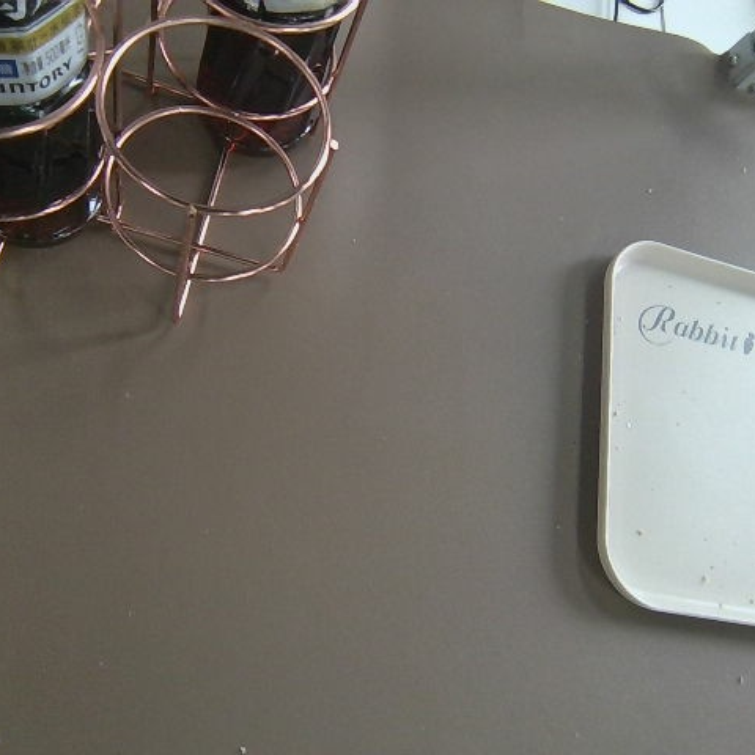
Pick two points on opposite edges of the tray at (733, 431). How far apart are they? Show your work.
Actual size ≈ 22.0 cm
Opposite edges: (730, 619), (740, 269)
Size in pixels = √((740 − 730)² + (619 − 269)²) = 350 px
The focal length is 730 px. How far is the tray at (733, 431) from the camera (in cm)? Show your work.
Distance from the camera = focal length × actual size / size in pixels = 730 × 22.0 / 350 = 45.9 cm
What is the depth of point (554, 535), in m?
0.393
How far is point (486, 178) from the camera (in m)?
0.446
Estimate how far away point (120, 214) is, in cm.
37.1
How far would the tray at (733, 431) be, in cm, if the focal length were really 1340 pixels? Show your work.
Distance from the camera = focal length × actual size / size in pixels = 1340 × 22.0 / 350 = 84.2 cm
